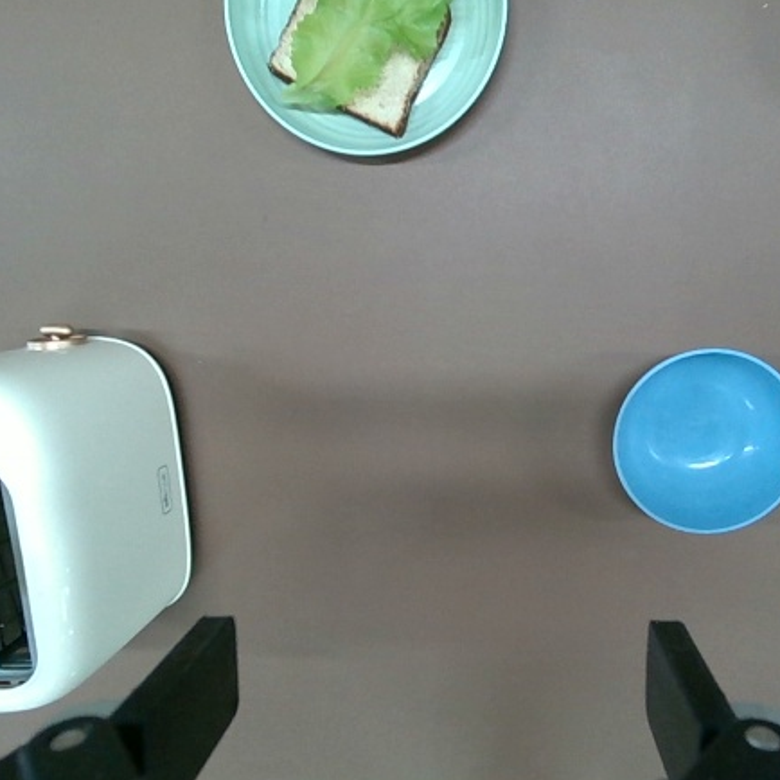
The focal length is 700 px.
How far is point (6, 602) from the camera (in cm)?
45.6
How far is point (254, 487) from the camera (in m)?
0.57
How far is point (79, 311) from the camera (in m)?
0.56
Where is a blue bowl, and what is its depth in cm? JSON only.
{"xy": [709, 446], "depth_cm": 53.1}
